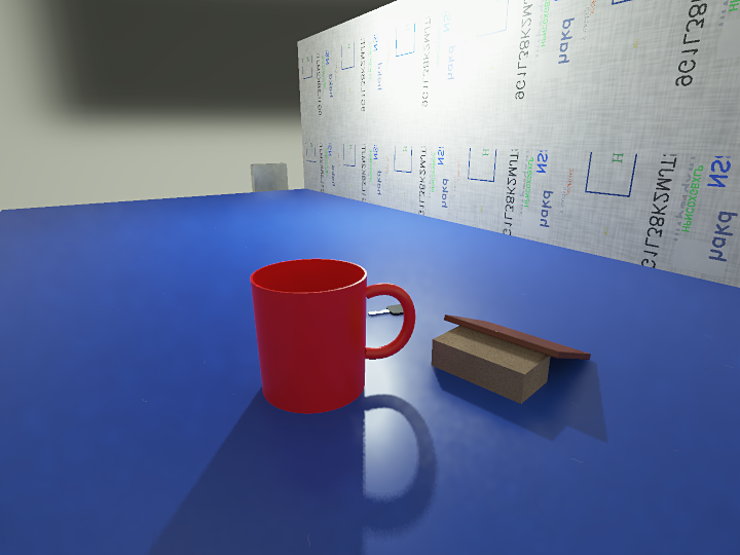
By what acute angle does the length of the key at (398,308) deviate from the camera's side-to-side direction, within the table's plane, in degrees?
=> 21
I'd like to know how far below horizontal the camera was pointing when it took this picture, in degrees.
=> 18
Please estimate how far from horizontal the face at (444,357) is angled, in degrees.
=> 90
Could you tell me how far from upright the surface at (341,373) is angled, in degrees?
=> 1
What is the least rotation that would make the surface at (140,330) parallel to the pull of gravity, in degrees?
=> 90
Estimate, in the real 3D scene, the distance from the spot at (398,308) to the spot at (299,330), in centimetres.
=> 23
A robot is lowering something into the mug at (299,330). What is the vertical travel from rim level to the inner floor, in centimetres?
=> 9
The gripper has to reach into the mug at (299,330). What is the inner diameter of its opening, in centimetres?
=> 8
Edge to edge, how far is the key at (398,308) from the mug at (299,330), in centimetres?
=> 11
